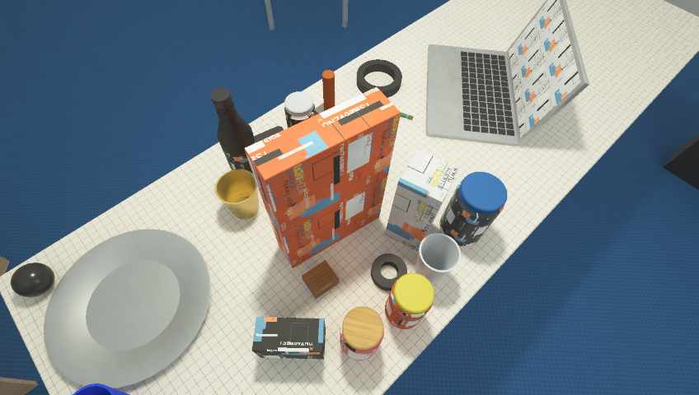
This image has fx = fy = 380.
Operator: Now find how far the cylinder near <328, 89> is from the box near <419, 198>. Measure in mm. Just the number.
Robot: 236
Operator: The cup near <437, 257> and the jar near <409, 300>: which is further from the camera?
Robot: cup
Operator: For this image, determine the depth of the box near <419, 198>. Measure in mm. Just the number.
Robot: 559
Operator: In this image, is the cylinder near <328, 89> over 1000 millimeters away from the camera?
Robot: No
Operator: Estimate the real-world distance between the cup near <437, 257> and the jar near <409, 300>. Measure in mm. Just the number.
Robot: 154
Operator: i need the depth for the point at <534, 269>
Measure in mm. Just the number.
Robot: 1334
